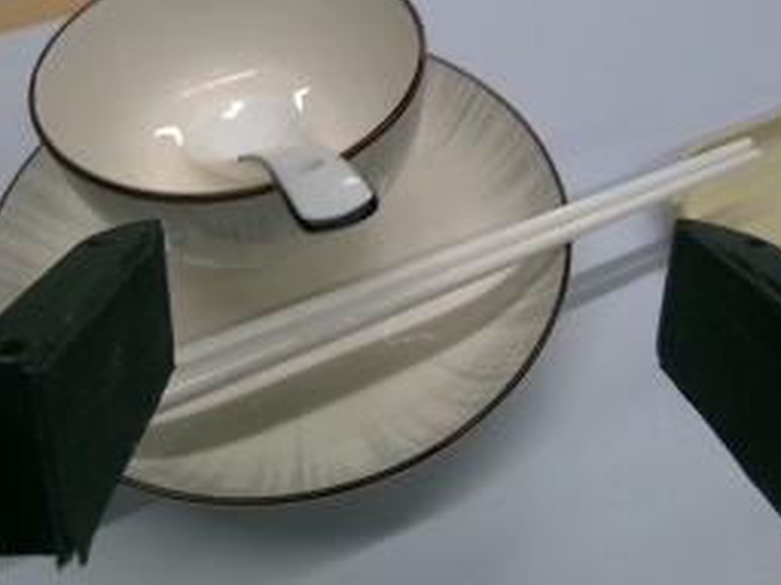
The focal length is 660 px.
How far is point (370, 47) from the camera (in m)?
0.22
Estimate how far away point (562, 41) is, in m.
0.30
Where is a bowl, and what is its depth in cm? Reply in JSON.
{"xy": [242, 28], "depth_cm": 23.4}
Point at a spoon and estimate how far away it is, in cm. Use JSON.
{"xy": [251, 135], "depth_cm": 23.1}
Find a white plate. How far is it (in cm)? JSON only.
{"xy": [349, 412], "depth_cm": 18.9}
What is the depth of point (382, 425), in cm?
18.3
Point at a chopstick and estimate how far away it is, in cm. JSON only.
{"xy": [269, 339], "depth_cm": 16.4}
